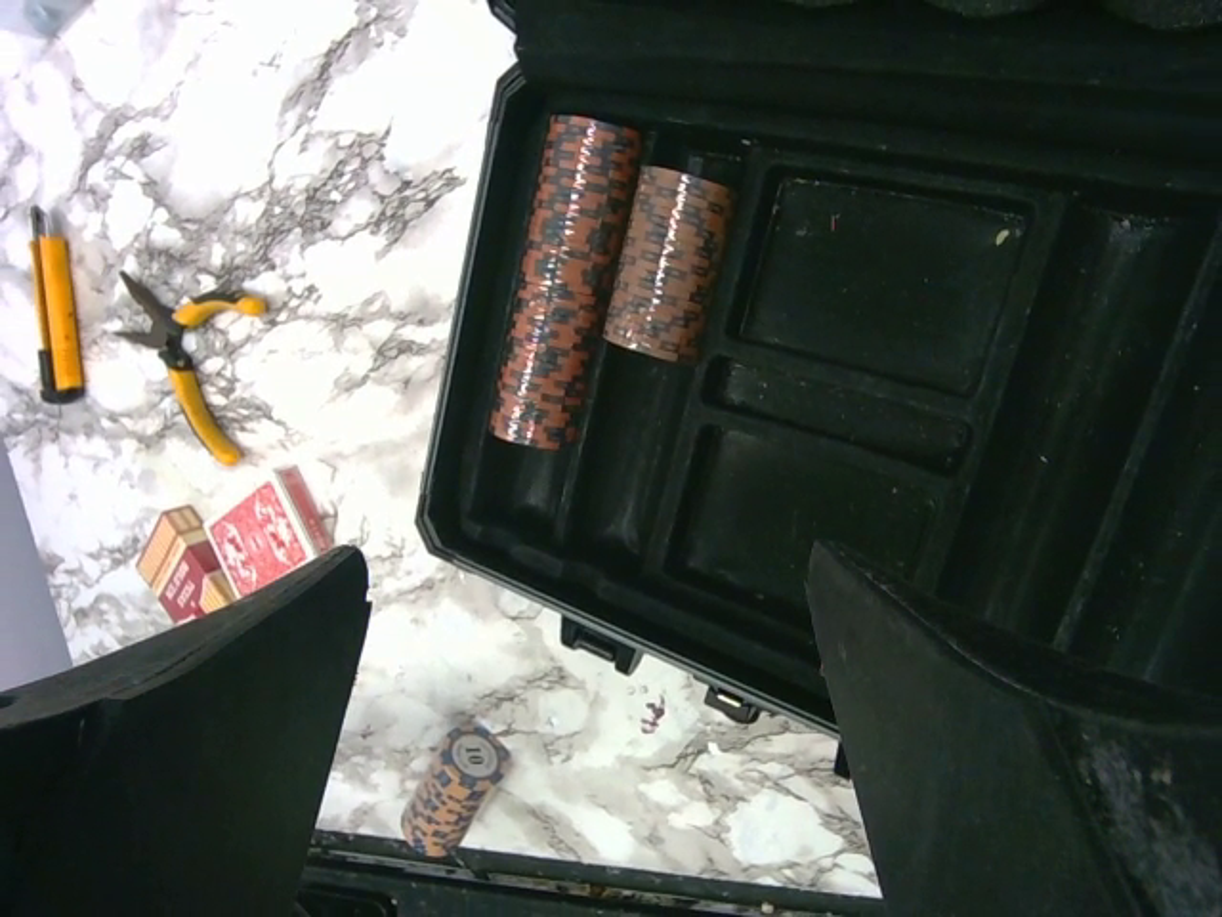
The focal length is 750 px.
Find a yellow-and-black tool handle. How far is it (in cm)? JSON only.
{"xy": [62, 367], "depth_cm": 55.7}
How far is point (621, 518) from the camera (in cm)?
34.1
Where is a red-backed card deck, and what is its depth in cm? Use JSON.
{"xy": [273, 530], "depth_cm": 46.7}
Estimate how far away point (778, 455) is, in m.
0.306
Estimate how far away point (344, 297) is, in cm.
42.8
